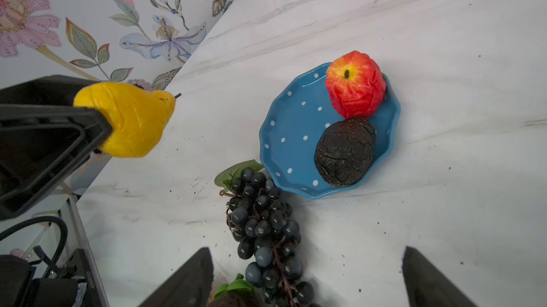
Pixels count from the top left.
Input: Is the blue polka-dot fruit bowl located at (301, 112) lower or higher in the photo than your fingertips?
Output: Higher.
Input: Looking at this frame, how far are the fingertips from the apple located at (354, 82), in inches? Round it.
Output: 7
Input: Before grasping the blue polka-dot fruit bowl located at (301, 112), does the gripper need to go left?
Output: Yep.
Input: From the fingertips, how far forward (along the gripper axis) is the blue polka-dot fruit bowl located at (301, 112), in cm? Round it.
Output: 26
